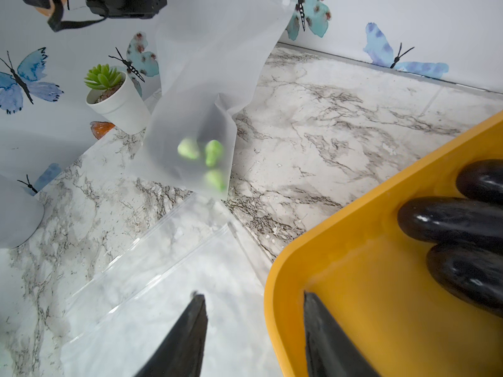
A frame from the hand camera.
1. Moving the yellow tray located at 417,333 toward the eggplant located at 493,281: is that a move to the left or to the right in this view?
Right.
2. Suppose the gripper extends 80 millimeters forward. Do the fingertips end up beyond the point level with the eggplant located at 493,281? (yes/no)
Yes.
